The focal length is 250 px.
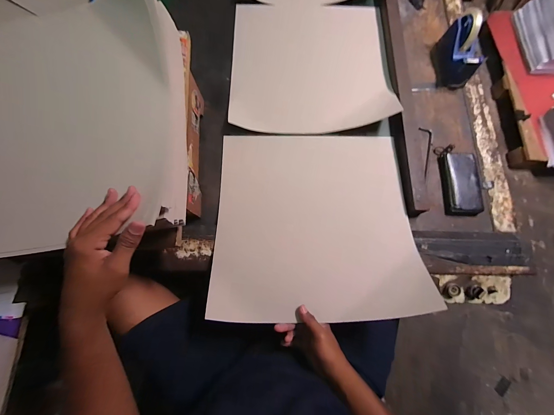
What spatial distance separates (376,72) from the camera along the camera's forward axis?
71.8 centimetres

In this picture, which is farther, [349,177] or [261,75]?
[261,75]

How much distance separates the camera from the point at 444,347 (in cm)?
125.6

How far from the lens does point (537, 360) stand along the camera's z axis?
1.226 meters

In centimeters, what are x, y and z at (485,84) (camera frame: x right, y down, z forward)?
(150.1, -88.4, 176.9)

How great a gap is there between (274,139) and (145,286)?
19.00 inches

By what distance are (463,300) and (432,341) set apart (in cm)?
93.0

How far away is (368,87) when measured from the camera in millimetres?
711

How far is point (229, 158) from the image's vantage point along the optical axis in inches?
25.07

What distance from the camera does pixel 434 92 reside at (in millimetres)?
715

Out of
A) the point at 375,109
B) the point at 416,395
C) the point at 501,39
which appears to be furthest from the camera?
the point at 501,39

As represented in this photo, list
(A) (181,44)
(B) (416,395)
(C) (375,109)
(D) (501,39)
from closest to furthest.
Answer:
(A) (181,44) → (C) (375,109) → (B) (416,395) → (D) (501,39)

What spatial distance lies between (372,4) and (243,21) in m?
0.413

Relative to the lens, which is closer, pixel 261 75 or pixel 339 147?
pixel 339 147

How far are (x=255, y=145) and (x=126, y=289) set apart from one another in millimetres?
451

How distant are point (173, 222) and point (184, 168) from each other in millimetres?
116

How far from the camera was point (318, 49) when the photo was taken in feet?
2.515

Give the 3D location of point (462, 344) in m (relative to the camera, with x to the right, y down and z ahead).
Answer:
(0.958, 0.708, 1.271)

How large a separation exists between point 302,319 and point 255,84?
63.0cm

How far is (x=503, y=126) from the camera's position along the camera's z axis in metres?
1.589

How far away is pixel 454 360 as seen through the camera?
1247 mm

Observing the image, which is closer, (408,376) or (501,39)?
(408,376)

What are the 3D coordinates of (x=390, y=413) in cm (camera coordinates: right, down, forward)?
(53.3, 96.3, 115.1)
